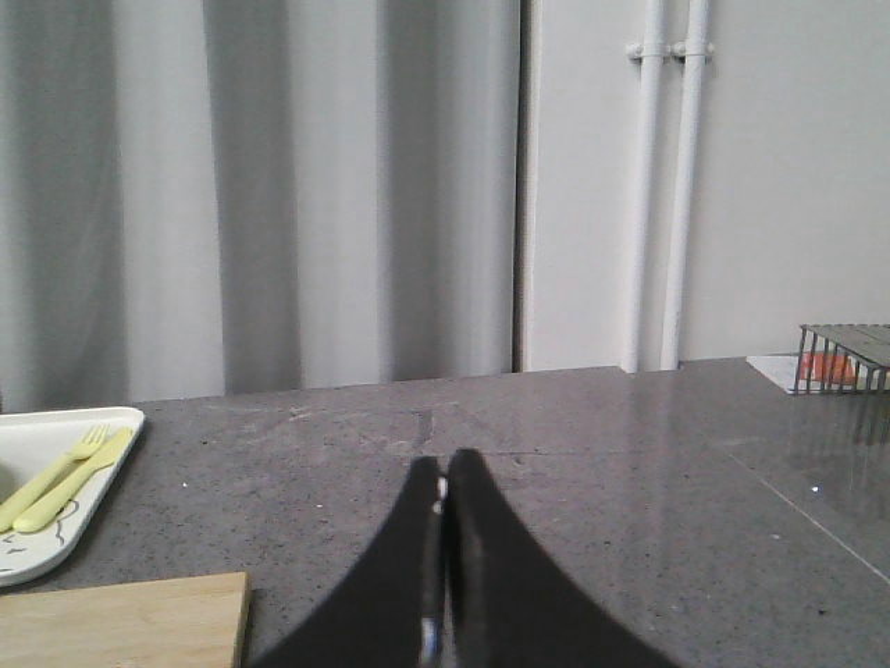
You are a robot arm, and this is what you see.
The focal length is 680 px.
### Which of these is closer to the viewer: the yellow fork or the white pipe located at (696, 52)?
It's the yellow fork.

